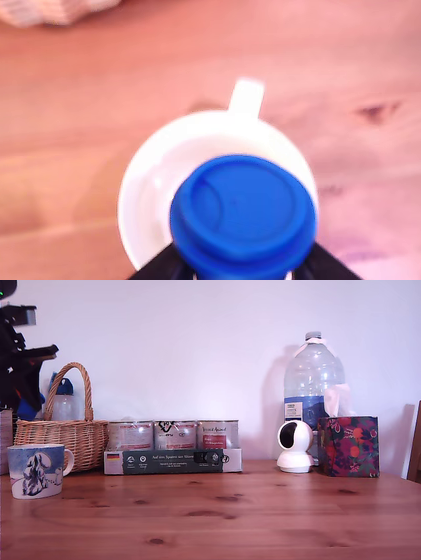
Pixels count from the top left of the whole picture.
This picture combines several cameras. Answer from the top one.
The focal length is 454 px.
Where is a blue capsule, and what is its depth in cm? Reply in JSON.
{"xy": [242, 225], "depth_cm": 9.5}
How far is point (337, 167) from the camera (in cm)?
27.5
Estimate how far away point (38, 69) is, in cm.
28.5
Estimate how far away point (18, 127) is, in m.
0.275
